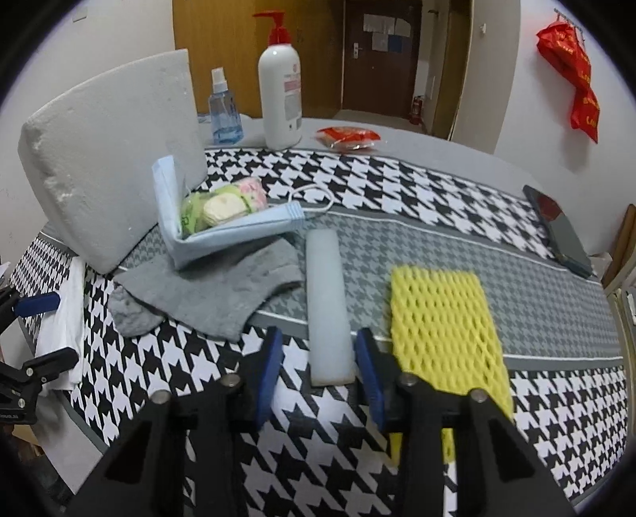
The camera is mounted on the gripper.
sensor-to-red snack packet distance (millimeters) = 270
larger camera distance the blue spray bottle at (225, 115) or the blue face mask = blue spray bottle
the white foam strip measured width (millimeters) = 23
